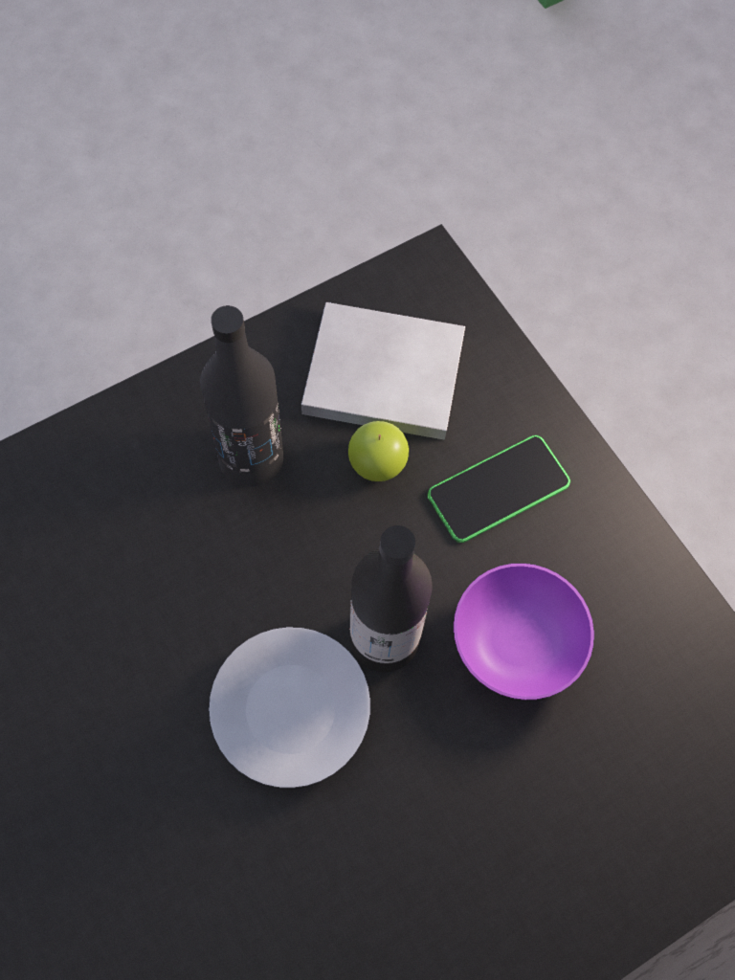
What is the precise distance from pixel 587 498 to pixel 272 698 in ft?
1.41

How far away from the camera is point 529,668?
1.20 meters

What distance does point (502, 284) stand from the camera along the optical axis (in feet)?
7.68

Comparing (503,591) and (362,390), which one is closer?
(503,591)

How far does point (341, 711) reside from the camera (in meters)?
1.17

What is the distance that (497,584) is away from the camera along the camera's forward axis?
3.982ft

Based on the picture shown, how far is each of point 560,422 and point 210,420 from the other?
42.7 cm

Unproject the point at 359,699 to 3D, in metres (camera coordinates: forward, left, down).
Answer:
(1.165, 0.009, 0.221)

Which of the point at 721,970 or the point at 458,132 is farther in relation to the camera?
the point at 458,132

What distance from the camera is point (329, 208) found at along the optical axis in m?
2.41

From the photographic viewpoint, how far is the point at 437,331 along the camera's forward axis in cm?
133.5

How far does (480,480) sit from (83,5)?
194.2cm

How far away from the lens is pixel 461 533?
4.106ft

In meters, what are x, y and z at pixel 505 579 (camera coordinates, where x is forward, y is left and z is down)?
(1.214, -0.152, 0.098)

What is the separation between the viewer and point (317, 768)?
3.731 ft

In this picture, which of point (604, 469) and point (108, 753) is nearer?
point (108, 753)

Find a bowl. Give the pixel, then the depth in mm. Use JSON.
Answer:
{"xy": [523, 631], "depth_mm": 1212}

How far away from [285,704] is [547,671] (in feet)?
0.93

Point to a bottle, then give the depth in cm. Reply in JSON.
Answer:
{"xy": [241, 404], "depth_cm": 109.9}
